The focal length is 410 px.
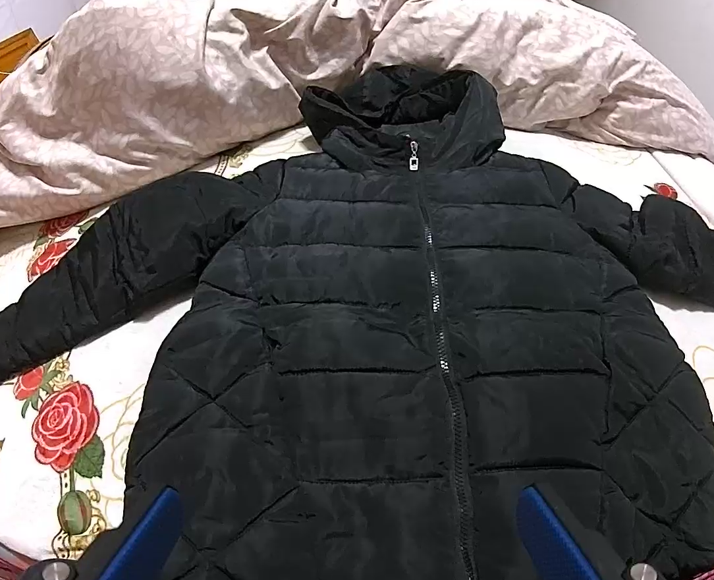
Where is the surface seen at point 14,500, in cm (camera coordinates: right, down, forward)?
(-32.5, 17.6, 23.5)

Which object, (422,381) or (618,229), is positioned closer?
(422,381)

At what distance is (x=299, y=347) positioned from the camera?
32.1 cm

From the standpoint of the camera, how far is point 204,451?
251 mm

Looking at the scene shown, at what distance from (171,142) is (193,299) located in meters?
0.334

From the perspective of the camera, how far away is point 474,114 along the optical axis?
0.517 m

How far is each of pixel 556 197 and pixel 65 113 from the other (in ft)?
2.415

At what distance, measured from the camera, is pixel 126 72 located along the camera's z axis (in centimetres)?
47.5

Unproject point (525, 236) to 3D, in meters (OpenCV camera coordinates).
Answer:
(0.180, -0.063, 0.407)

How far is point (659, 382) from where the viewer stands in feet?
0.894

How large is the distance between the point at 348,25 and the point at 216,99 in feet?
0.846

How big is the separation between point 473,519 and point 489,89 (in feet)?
1.833

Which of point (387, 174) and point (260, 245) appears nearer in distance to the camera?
point (260, 245)

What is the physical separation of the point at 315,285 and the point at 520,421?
21.3cm

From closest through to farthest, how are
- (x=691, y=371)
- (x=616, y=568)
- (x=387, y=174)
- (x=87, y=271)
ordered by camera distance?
(x=616, y=568), (x=691, y=371), (x=87, y=271), (x=387, y=174)

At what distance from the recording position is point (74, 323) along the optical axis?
0.372m

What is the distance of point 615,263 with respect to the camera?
38.0 cm

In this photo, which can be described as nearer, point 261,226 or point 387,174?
point 261,226

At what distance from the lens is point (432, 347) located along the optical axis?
0.323m

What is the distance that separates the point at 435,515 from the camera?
0.229 m

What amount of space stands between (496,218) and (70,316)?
0.491m

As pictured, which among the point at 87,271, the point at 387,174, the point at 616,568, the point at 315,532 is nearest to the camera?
the point at 616,568

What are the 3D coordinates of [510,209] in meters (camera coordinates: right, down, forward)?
(0.174, -0.097, 0.438)
